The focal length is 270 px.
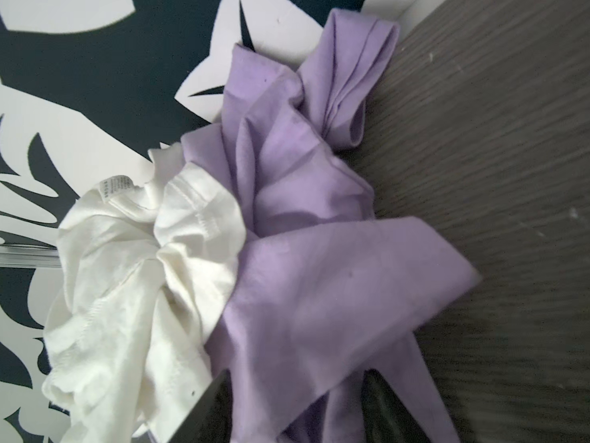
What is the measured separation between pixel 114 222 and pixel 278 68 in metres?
0.171

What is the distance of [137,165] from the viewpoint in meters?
0.307

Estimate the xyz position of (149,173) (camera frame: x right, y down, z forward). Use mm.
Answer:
(-169, -52, 318)

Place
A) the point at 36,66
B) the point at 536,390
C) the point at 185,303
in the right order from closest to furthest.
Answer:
the point at 536,390, the point at 185,303, the point at 36,66

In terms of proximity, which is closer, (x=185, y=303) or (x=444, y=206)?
(x=444, y=206)

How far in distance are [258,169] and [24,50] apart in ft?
0.580

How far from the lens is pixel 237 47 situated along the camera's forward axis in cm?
17.6

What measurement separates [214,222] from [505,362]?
0.125 m

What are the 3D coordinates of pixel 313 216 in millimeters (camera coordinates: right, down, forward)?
(8, -2, 118)

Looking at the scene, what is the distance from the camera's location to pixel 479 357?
0.092 meters

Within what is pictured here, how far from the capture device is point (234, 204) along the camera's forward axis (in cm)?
13.2

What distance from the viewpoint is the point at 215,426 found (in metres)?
0.072

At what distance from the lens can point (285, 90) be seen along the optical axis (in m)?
0.159

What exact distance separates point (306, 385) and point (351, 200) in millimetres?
69

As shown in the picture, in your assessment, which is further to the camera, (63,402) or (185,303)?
(63,402)

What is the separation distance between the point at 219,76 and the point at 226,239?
137 millimetres

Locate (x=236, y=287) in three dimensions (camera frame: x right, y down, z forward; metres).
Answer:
(-0.026, 0.027, 0.118)

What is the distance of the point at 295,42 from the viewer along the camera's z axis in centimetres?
18.1

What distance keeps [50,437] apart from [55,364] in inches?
21.25

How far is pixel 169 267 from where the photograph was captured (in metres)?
0.139

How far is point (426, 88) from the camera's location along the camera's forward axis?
0.406ft

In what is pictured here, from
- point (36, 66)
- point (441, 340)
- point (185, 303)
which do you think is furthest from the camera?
point (36, 66)
